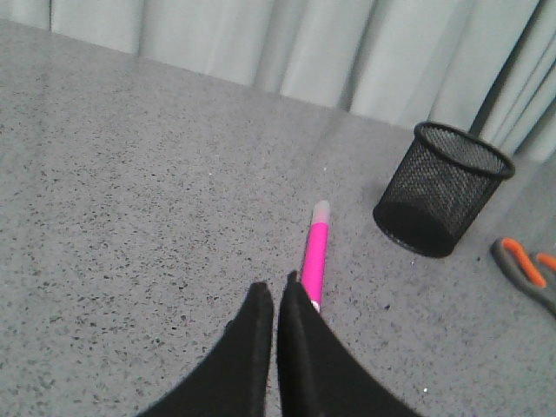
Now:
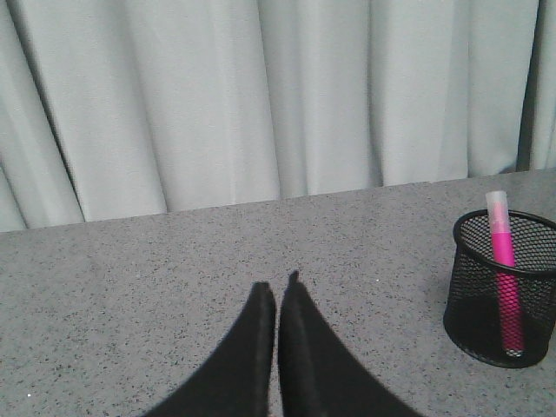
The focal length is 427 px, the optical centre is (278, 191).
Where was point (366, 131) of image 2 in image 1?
[353, 52]
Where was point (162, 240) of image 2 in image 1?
[128, 73]
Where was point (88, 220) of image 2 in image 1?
[54, 30]
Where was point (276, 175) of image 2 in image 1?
[257, 60]
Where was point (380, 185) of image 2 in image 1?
[347, 109]
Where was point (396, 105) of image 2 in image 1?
[389, 36]
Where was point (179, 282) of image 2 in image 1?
[139, 108]
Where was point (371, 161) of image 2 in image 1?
[347, 84]
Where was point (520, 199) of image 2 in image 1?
hidden
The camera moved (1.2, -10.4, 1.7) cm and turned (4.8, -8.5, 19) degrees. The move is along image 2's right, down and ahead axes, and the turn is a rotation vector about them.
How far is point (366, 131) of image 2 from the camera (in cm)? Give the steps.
Same point in image 1: (353, 52)
Lens distortion: small
Without the rotation = (353, 52) rotated by (-4.8, 8.5, -19) degrees = (372, 59)
Disparity in y = 59 − 131 = -72 px
Pixels from centre = 59 − 191 = -132 px
Depth = (focal length × move down − pixels from centre × move ahead) ÷ disparity = (427 × (-10.4) − (-132) × 1.7) ÷ (-72) = (-4440.8 − (-224.4)) ÷ (-72) = -4216.4 ÷ (-72) = 58.6 cm
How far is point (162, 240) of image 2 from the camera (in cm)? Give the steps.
Same point in image 1: (128, 73)
Lens distortion: small
Without the rotation = (128, 73) rotated by (-4.8, 8.5, -19) degrees = (174, 156)
Disparity in y = 156 − 240 = -84 px
Pixels from centre = 156 − 191 = -35 px
Depth = (focal length × move down − pixels from centre × move ahead) ÷ disparity = (427 × (-10.4) − (-35) × 1.7) ÷ (-84) = (-4440.8 − (-59.5)) ÷ (-84) = -4381.3 ÷ (-84) = 52.2 cm
